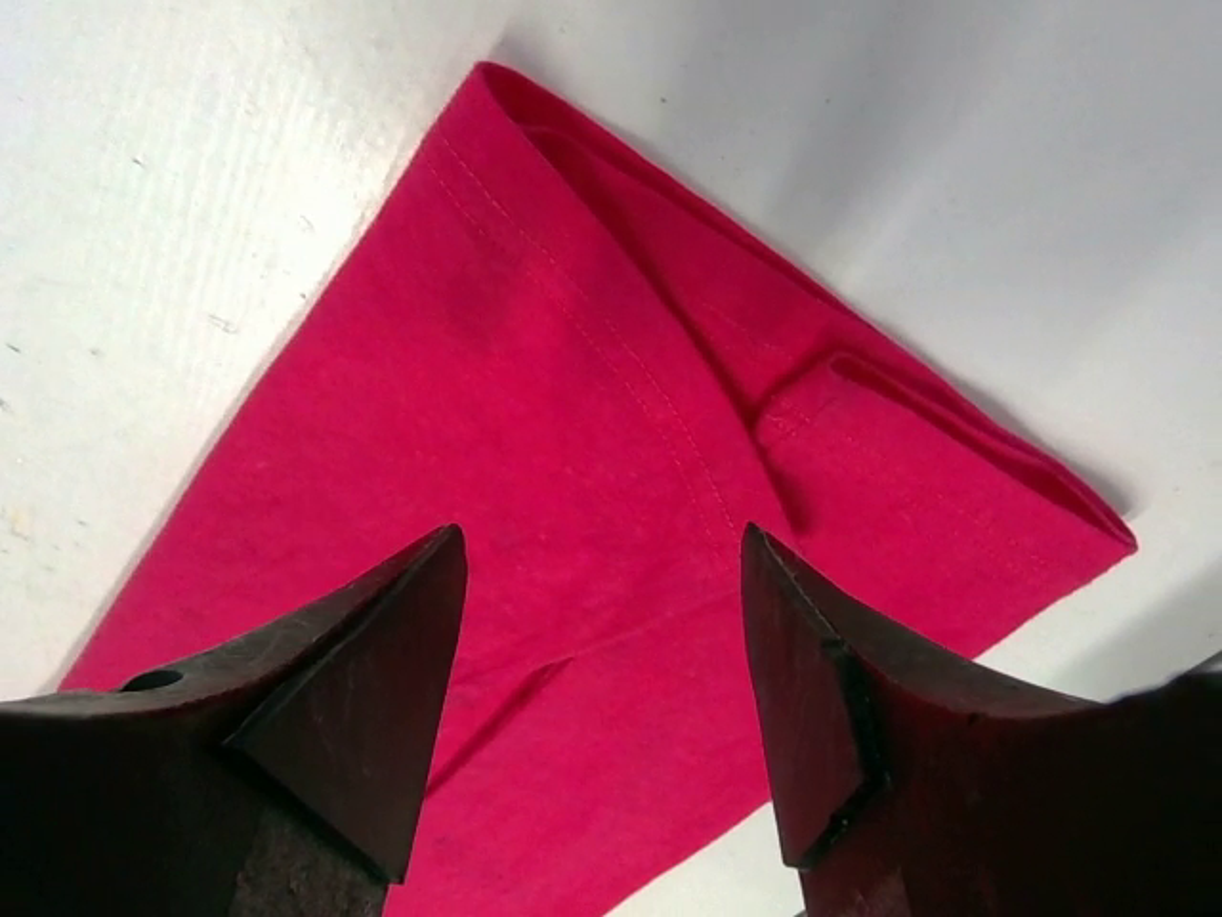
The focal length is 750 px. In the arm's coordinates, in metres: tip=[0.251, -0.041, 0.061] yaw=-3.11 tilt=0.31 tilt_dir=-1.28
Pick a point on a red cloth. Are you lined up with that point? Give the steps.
Red cloth: pixel (558, 362)
Spot straight below the gripper: (623, 421)
Gap right in the image ≈ -0.016 m
Gap up in the image ≈ 0.015 m
Image right, in the arm's axes = (cos(yaw), sin(yaw)) = (cos(-3.11), sin(-3.11)) = (-1.000, -0.032)
Image up, in the arm's axes = (-sin(yaw), cos(yaw)) = (0.032, -1.000)
Move = gap right × image right + gap up × image up = -0.016 × (-1.000, -0.032) + 0.015 × (0.032, -1.000) = (0.016, -0.014) m
Target = tip + move = (0.251, -0.041) + (0.016, -0.014) = (0.267, -0.055) m
Distance to move = √(0.016² + (-0.014)²) = 0.021 m
Lined up (within 0.02 m)? 0.021 ≥ 0.02, so no
